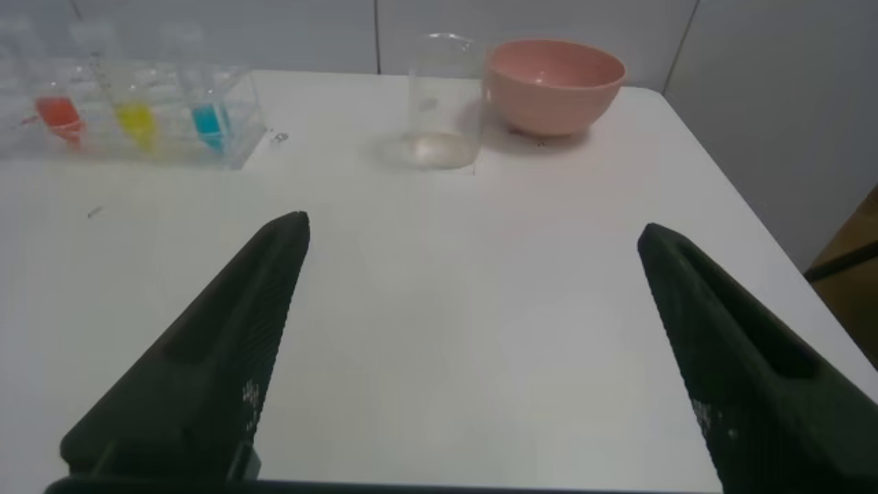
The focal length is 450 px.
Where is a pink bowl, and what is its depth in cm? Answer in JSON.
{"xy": [578, 69], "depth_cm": 51.9}
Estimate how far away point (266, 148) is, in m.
0.46
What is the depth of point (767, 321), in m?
0.08
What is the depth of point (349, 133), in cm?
49.1
